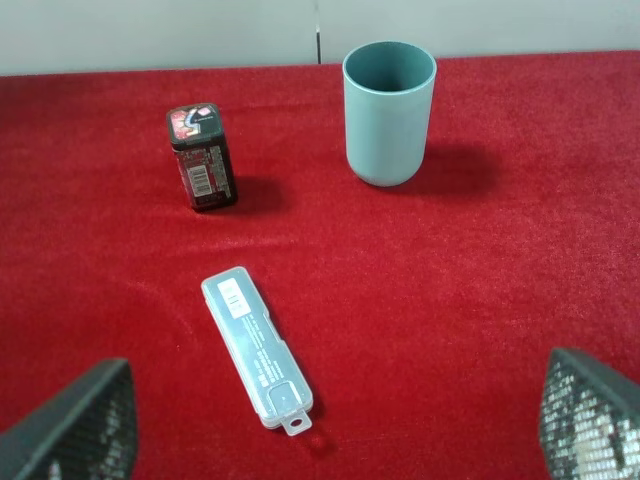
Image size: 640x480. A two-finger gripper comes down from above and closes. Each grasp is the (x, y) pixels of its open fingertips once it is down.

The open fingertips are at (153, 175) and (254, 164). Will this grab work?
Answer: Yes

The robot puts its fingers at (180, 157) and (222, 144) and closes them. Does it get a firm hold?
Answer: No

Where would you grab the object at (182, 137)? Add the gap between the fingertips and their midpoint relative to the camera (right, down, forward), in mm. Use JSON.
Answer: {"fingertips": [[162, 158], [240, 144]], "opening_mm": 63, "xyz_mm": [-95, -75, 494]}

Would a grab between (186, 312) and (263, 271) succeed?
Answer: No

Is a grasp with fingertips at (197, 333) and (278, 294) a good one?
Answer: Yes

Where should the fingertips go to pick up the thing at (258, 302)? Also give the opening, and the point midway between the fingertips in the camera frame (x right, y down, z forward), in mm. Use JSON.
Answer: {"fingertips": [[217, 368], [294, 333]], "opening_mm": 58, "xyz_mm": [-42, 75, 422]}

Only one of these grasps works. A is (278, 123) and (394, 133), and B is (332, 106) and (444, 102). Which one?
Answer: B

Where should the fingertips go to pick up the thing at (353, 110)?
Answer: [[331, 96], [444, 99]]

